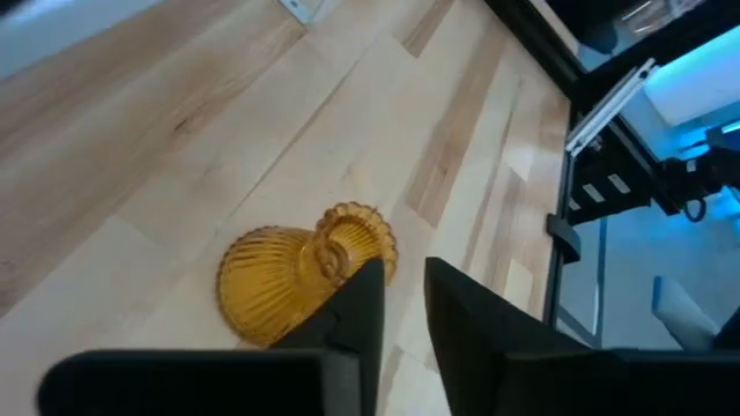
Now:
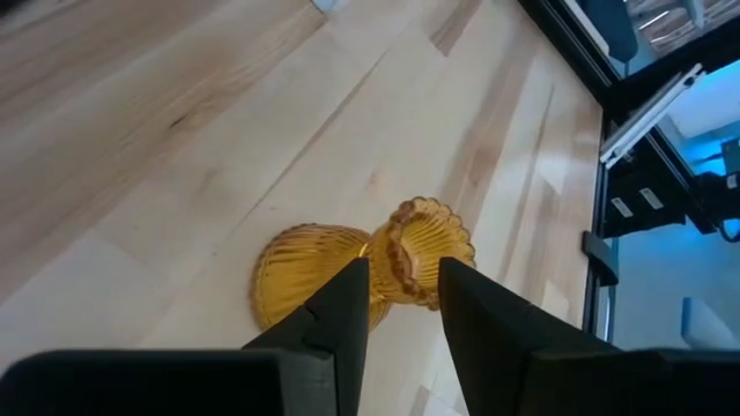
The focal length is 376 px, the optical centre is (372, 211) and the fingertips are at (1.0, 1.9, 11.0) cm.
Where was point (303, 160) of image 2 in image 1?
[287, 155]
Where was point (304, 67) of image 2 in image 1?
[287, 74]
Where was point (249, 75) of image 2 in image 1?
[239, 83]
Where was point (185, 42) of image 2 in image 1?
[184, 56]
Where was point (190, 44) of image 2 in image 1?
[188, 57]
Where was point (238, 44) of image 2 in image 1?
[229, 56]
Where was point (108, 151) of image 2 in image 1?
[123, 152]
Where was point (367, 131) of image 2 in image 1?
[343, 129]
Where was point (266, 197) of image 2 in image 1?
[256, 188]
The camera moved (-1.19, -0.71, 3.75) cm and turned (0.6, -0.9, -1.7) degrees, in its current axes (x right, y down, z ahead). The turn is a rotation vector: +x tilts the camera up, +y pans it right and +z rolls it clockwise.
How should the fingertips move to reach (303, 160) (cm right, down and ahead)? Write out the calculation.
Same point in image 1: (287, 155)
Lens distortion: small
Corrected for the turn = (287, 155) rotated by (-0.6, 0.9, 1.7) degrees = (295, 157)
Disparity in x = 295 − 303 = -8 px, too small to triangulate
Estimated depth ≈ 22.8 cm
Right of the camera = (x − centre x) × depth ÷ focal length = (303 − 372) × 22.8 ÷ 376 = -4.2 cm
Down from the camera = (y − centre y) × depth ÷ focal length = (160 − 211) × 22.8 ÷ 376 = -3.1 cm
From the fingertips = (right, down, depth) − fingertips = (-4.2, -3.1, 22.8) − (1.0, 1.9, 11.0) = (-5.2, -5.0, 11.8) cm
Between the fingers? no
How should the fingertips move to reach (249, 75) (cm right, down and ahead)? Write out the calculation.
Same point in image 1: (239, 83)
Lens distortion: small
Corrected for the turn = (239, 83) rotated by (-0.6, 0.9, 1.7) degrees = (250, 84)
Disparity in y = 84 − 75 = 9 px, too small to triangulate
Estimated depth ≈ 22.4 cm
Right of the camera = (x − centre x) × depth ÷ focal length = (249 − 372) × 22.4 ÷ 376 = -7.3 cm
Down from the camera = (y − centre y) × depth ÷ focal length = (75 − 211) × 22.4 ÷ 376 = -8.1 cm
From the fingertips = (right, down, depth) − fingertips = (-7.3, -8.1, 22.4) − (1.0, 1.9, 11.0) = (-8.3, -10.0, 11.4) cm
Between the fingers? no
